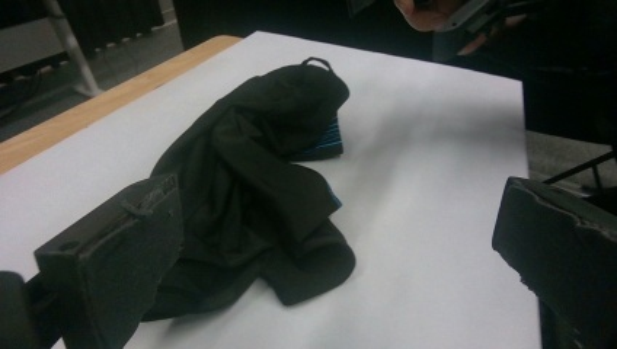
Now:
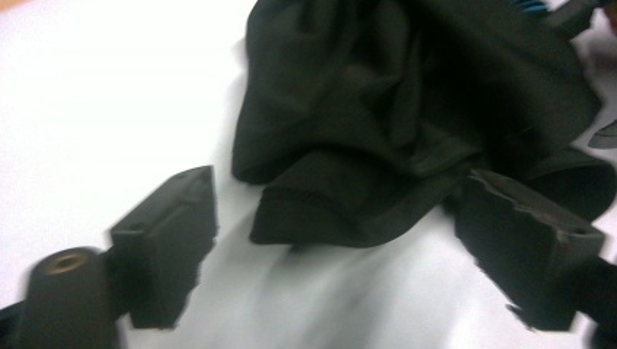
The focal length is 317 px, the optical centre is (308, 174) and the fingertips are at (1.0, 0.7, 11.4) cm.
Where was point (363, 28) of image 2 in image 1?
[208, 185]
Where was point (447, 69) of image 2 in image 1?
[255, 201]
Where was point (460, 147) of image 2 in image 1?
[260, 245]
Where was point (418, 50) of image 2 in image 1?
[238, 193]
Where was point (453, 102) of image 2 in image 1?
[261, 218]
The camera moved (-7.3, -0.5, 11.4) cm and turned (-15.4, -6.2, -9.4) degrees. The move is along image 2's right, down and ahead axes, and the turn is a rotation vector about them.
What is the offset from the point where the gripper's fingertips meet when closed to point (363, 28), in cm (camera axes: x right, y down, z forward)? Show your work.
Match in image 1: (208, 185)
Lens distortion: small
Without the rotation = (208, 185) rotated by (15.4, 6.2, 9.4) degrees = (249, 86)
Shift in x = 249 - 363 = -114 px
Pixels from centre = 249 - 308 = -59 px
Depth = (focal length * move right - pixels from centre * move ahead) / shift = (317 * (-7.3) - (-59) * 11.4) / (-114) = (-2314.1 - (-672.6)) / (-114) = -1641.5 / (-114) = 14.4 cm
Right of the camera = (x - centre x) * depth / focal length = (363 - 308) * 14.4 / 317 = 2.5 cm
Down from the camera = (y - centre y) * depth / focal length = (28 - 174) * 14.4 / 317 = -6.6 cm
From the fingertips = (right, down, depth) - fingertips = (2.5, -6.6, 14.4) - (1.0, 0.7, 11.4) = (1.5, -7.3, 3.0) cm
Between the fingers? no
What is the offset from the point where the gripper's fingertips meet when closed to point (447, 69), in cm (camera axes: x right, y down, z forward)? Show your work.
Match in image 1: (255, 201)
Lens distortion: small
Without the rotation = (255, 201) rotated by (15.4, 6.2, 9.4) degrees = (293, 109)
Shift in x = 293 - 447 = -154 px
Pixels from centre = 293 - 308 = -15 px
Depth = (focal length * move right - pixels from centre * move ahead) / shift = (317 * (-7.3) - (-15) * 11.4) / (-154) = (-2314.1 - (-171)) / (-154) = -2143.1 / (-154) = 13.9 cm
Right of the camera = (x - centre x) * depth / focal length = (447 - 308) * 13.9 / 317 = 6.1 cm
Down from the camera = (y - centre y) * depth / focal length = (69 - 174) * 13.9 / 317 = -4.6 cm
From the fingertips = (right, down, depth) - fingertips = (6.1, -4.6, 13.9) - (1.0, 0.7, 11.4) = (5.1, -5.3, 2.5) cm
Between the fingers? no
